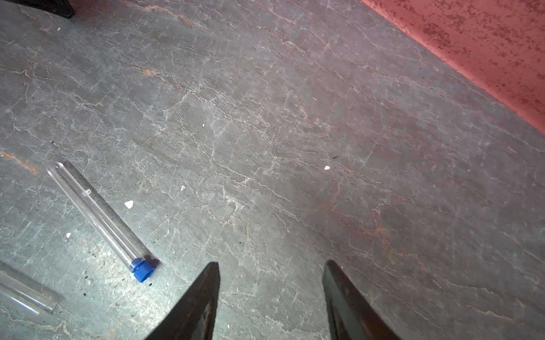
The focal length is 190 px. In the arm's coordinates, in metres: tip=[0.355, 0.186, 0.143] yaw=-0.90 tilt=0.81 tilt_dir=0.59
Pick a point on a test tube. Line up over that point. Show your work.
Test tube: pixel (123, 248)
Spot straight below the gripper: (260, 257)
Offset right in the picture ≈ -0.144 m
Offset up in the picture ≈ 0.007 m
Picture right, in the arm's axes = (cos(yaw), sin(yaw)) = (cos(-0.90), sin(-0.90)) = (0.622, -0.783)
Picture up, in the arm's axes = (-sin(yaw), cos(yaw)) = (0.783, 0.622)
Move = offset right × picture right + offset up × picture up = -0.144 × (0.622, -0.783) + 0.007 × (0.783, 0.622) = (-0.084, 0.117) m
New position = tip + move = (0.355, 0.186) + (-0.084, 0.117) = (0.271, 0.303) m
Distance to move = √((-0.084)² + 0.117²) = 0.144 m
Already lined up (within 0.02 m)? 0.144 ≥ 0.02, so no
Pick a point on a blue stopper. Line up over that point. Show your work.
Blue stopper: pixel (142, 271)
Spot straight below the gripper: (260, 257)
Offset right in the picture ≈ -0.118 m
Offset up in the picture ≈ -0.011 m
Picture right, in the arm's axes = (cos(yaw), sin(yaw)) = (cos(-0.90), sin(-0.90)) = (0.622, -0.783)
Picture up, in the arm's axes = (-sin(yaw), cos(yaw)) = (0.783, 0.622)
Move = offset right × picture right + offset up × picture up = -0.118 × (0.622, -0.783) + (-0.011) × (0.783, 0.622) = (-0.082, 0.086) m
New position = tip + move = (0.355, 0.186) + (-0.082, 0.086) = (0.273, 0.272) m
Distance to move = √((-0.082)² + 0.086²) = 0.119 m
Already lined up (within 0.02 m)? 0.119 ≥ 0.02, so no
